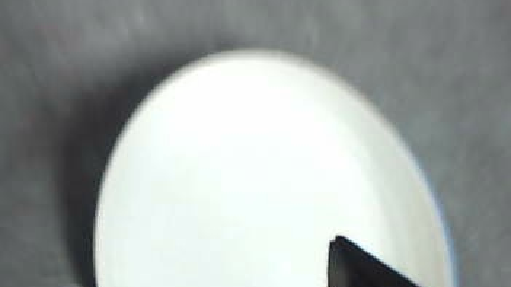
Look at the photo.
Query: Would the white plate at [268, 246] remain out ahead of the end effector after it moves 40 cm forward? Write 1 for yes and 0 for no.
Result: 0
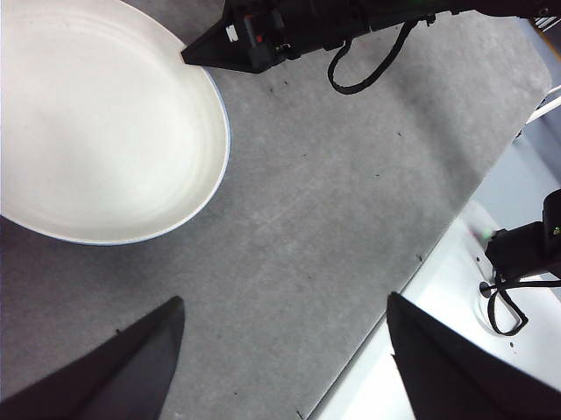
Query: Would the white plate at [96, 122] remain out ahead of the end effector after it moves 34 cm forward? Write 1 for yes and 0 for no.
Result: 0
